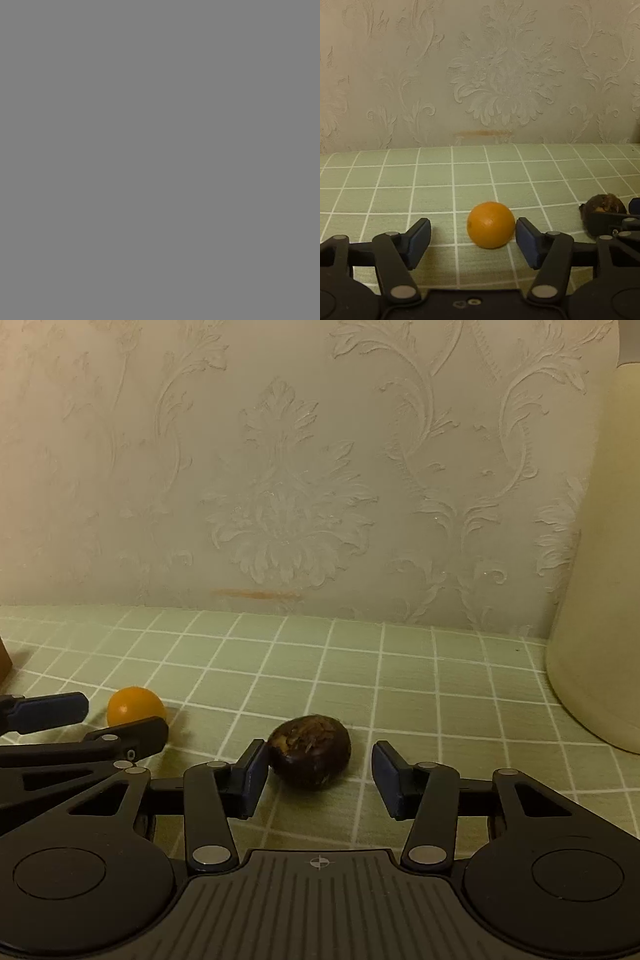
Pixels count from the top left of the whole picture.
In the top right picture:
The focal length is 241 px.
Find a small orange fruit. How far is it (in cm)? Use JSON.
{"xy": [490, 224], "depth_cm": 15.3}
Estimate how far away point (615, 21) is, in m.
0.234
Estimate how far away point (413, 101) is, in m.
0.276
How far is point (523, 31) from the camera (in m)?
0.242
